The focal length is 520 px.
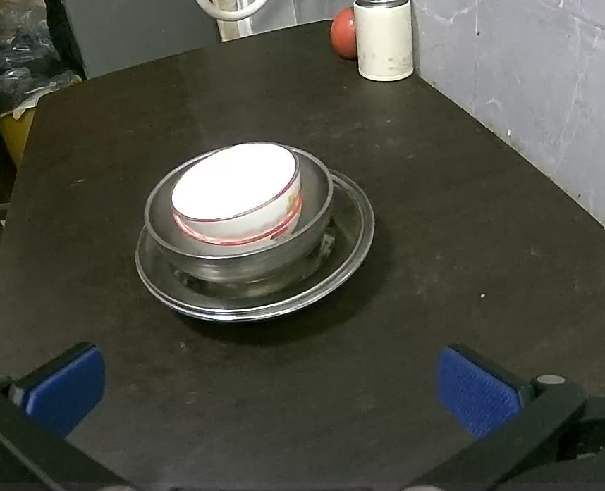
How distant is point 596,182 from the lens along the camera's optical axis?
364 millimetres

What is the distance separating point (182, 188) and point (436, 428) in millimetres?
225

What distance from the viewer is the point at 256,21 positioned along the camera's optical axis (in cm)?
97.1

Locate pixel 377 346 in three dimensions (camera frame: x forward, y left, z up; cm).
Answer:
(31.0, -4.5, -6.0)

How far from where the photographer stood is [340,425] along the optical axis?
0.893 ft

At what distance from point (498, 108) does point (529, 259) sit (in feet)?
0.611

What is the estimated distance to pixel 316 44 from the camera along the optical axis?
2.301 feet

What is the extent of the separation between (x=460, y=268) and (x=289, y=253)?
12.0 centimetres

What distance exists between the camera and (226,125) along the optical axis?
549 mm

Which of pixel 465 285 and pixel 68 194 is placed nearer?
pixel 465 285

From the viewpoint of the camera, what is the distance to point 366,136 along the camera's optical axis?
493 millimetres

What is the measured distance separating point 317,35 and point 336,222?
1.519ft

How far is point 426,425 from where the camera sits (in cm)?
26.6

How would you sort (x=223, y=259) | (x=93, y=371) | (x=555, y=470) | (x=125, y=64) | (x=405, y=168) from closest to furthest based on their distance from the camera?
(x=555, y=470), (x=93, y=371), (x=223, y=259), (x=405, y=168), (x=125, y=64)

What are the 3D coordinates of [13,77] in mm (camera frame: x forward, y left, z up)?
(1570, 1005, 585)

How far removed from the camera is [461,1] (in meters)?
0.449

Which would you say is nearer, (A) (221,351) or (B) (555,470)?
(B) (555,470)

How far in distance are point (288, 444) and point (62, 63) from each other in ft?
5.873

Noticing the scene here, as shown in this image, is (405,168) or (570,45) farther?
(405,168)

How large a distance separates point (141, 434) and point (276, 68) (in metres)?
0.501

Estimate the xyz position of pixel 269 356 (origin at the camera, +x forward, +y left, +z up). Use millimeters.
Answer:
(314, 20, -67)

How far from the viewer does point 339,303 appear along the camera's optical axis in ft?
1.115

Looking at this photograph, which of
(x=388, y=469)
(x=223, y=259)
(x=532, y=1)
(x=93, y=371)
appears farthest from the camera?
(x=532, y=1)
